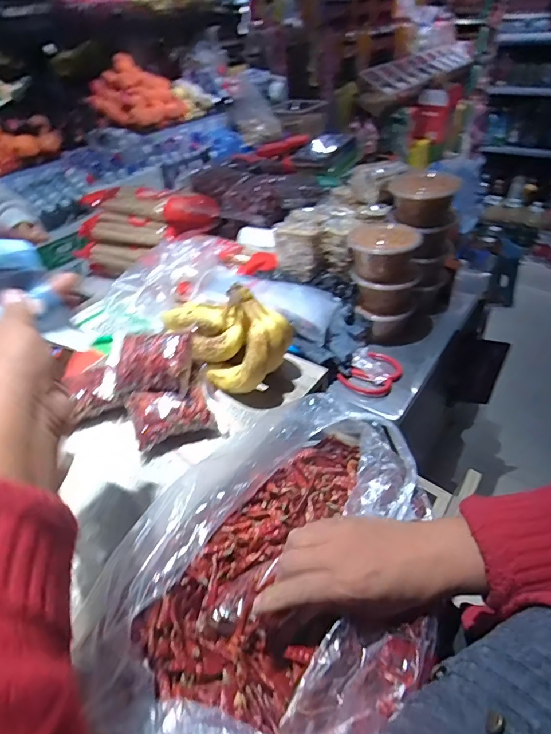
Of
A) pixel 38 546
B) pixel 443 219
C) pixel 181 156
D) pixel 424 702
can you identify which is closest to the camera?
pixel 38 546

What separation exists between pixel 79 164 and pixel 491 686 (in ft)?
6.894

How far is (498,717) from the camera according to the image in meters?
0.233

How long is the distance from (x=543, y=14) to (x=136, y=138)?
1655mm

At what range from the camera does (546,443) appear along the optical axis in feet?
5.275

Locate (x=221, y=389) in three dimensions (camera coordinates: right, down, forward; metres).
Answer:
(-0.074, 0.031, 0.607)

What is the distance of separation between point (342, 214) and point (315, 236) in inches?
3.76

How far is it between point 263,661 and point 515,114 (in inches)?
102.84

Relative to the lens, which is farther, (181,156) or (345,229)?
(181,156)

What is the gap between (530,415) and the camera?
1686 mm

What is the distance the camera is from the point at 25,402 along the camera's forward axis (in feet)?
0.851

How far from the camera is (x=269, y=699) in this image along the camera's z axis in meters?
0.338

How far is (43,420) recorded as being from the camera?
268 mm

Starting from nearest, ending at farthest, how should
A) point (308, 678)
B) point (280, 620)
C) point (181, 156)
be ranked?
point (308, 678) < point (280, 620) < point (181, 156)

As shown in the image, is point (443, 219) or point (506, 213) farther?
point (506, 213)

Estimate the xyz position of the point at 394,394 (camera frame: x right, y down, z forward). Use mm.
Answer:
(177, 40, 657)

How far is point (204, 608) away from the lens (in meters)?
0.395

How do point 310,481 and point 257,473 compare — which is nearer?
point 257,473

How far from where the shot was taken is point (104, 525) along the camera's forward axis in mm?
469

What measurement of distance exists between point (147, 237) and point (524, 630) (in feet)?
2.879

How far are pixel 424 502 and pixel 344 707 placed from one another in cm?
20.3

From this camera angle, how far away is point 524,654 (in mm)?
253

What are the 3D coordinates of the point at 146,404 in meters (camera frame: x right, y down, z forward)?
(-0.155, 0.045, 0.531)
